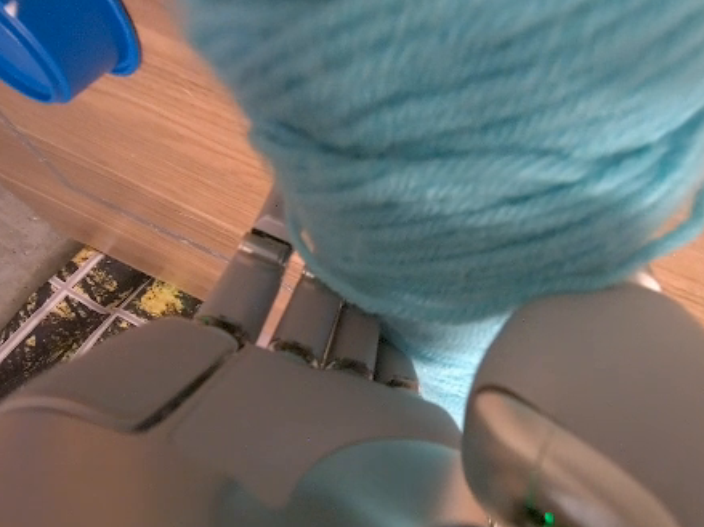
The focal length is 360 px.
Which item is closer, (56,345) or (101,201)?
(101,201)

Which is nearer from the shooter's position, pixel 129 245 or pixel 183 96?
pixel 183 96

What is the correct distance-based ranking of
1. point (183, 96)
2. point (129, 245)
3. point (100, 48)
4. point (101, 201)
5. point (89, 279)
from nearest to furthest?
point (100, 48) < point (183, 96) < point (101, 201) < point (129, 245) < point (89, 279)

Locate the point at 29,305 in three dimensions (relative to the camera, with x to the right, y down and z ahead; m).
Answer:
(-0.561, 0.071, 0.699)

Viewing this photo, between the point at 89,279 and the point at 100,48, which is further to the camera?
the point at 89,279

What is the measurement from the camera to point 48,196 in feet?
1.891

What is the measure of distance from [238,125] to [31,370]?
65.8 cm

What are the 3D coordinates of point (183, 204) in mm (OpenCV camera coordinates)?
(-160, -52, 373)

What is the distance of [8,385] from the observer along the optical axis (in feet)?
2.089

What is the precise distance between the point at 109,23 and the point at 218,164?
9.3 centimetres

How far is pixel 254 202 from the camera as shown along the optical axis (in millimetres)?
306

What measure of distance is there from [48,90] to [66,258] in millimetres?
645

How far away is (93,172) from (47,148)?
0.164 ft

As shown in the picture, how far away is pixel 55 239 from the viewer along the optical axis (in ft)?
2.441

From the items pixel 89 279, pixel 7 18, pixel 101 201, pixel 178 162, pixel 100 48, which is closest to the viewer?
pixel 7 18

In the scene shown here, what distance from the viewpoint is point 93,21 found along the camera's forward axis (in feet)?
0.667

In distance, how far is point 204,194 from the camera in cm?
33.7

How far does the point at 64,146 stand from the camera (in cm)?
39.4

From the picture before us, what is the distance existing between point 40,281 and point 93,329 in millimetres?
141

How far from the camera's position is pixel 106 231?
591mm

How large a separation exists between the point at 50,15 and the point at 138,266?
58.1 centimetres

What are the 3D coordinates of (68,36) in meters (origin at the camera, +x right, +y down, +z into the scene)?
(-0.135, -0.101, 0.196)

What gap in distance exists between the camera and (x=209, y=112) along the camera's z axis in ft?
0.793
